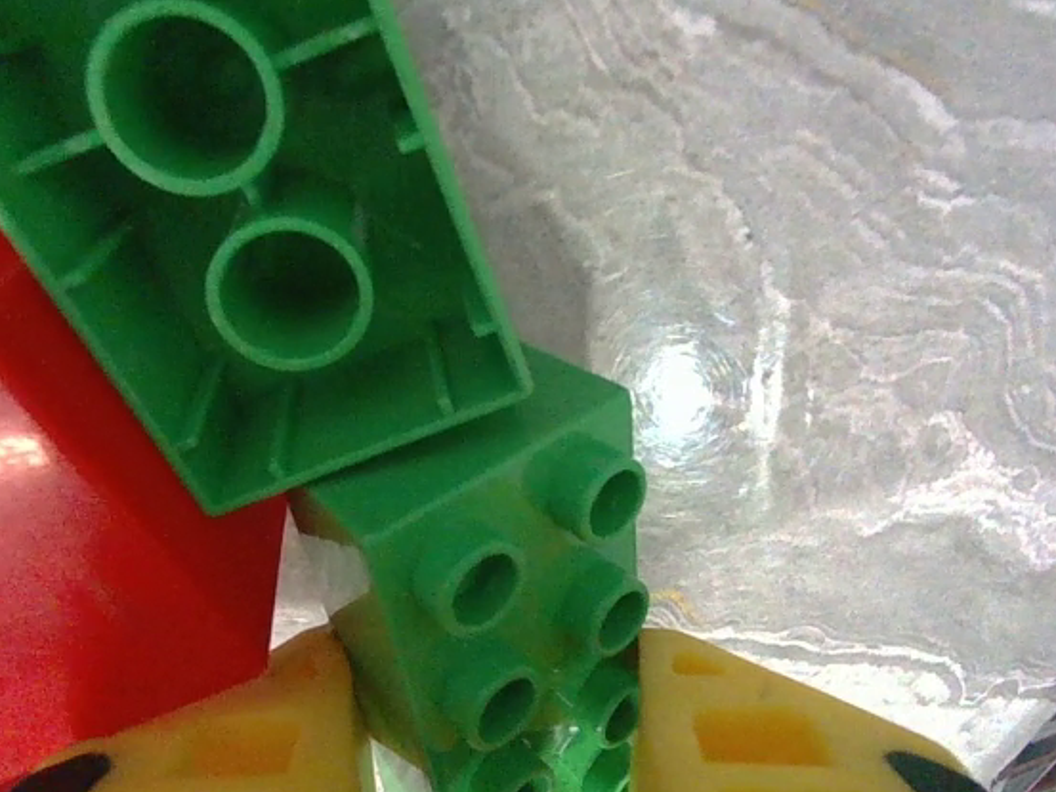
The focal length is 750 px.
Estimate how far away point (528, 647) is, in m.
0.077
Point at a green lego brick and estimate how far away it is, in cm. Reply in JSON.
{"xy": [186, 113], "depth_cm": 6.4}
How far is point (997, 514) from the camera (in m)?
0.115
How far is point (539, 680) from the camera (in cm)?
7.3
